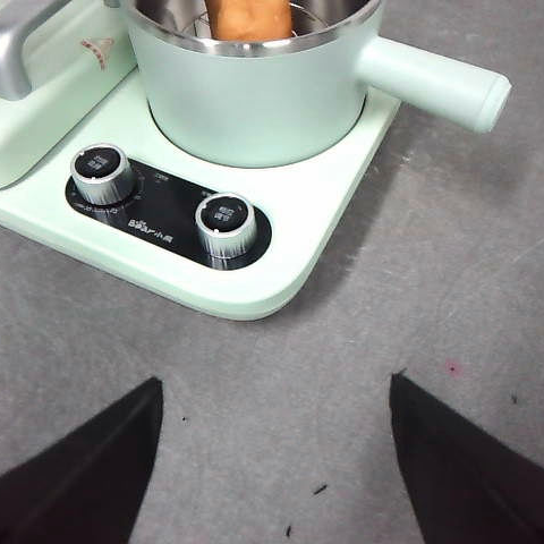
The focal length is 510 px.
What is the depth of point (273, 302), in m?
0.283
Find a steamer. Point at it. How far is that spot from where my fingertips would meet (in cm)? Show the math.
Where the fingertips would meet: at (277, 392), depth ≈ 12.3 cm
Steamer: at (254, 95), depth ≈ 28.0 cm
Ahead = object depth - fingertip depth = 28.0 - 12.3 = 15.7 cm
Right of the fingertips ≈ -1.1 cm
Down from the fingertips ≈ -12.5 cm
Distance = √(ahead² + right² + down²) = √(15.7² + (-1.1)² + (-12.5)²) = 20.1 cm
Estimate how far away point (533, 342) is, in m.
0.319
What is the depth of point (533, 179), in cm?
39.2
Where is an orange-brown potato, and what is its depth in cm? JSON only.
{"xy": [249, 17], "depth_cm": 28.9}
